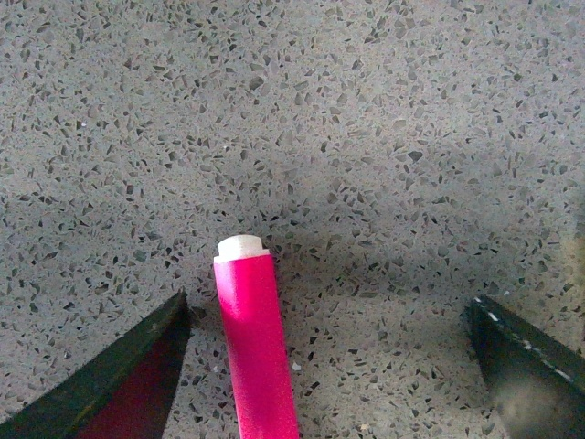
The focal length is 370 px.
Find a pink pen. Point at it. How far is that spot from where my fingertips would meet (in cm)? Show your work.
Where the fingertips would meet: pixel (321, 305), depth ≈ 10.0 cm
Pink pen: pixel (244, 267), depth ≈ 8.6 cm
Forward = object depth - fingertip depth = 8.6 - 10.0 = -1.4 cm
Right of the fingertips ≈ -1.9 cm
Down from the fingertips ≈ -1.2 cm
Distance = √(forward² + right² + down²) = √((-1.4)² + (-1.9)² + (-1.2)²) = 2.6 cm
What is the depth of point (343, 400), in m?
0.094
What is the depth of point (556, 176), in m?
0.095
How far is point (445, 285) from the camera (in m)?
0.094
